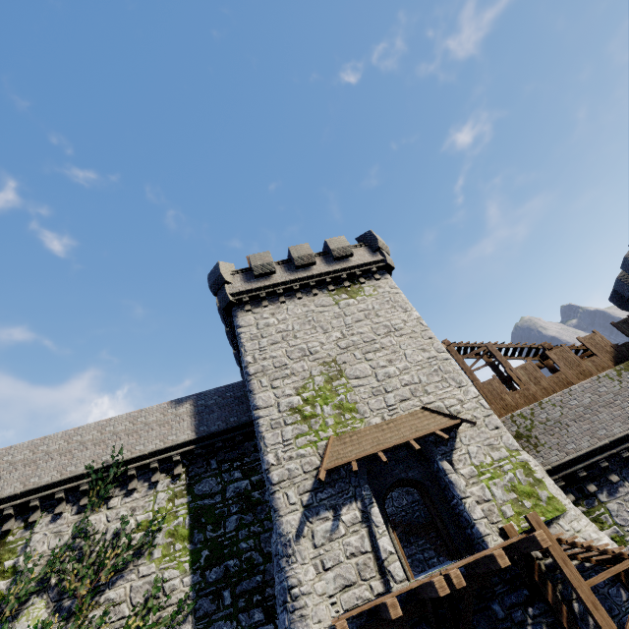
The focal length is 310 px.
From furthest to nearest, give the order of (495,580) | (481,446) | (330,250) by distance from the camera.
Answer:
(330,250) > (481,446) > (495,580)

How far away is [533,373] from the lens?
1664cm

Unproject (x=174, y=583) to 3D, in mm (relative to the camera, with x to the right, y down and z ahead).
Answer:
(-5382, 10330, 12086)

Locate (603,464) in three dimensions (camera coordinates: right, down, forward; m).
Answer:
(12.18, 6.31, 13.23)

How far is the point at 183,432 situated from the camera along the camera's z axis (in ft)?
51.2

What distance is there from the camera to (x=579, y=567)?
384 inches

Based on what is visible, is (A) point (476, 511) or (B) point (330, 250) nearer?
(A) point (476, 511)

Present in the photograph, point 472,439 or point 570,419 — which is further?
point 570,419

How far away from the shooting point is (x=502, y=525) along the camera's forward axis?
34.8 ft

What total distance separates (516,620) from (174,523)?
41.3ft

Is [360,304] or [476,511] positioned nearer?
[476,511]

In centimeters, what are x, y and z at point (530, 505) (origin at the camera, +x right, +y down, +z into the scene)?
(752, 667, 1097)

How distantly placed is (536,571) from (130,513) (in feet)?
50.4

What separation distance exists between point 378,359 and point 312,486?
21.1 ft

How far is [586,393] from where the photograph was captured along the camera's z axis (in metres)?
14.9

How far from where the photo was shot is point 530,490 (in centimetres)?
1128

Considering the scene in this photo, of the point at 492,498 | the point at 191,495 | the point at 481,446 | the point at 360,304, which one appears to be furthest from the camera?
the point at 360,304

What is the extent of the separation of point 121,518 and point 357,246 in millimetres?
18681

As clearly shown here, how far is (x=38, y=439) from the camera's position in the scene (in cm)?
1555

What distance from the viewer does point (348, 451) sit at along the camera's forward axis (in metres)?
11.8

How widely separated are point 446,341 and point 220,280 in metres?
14.3

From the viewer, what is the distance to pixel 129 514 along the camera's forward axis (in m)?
13.7

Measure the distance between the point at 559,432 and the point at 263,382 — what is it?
13607 mm
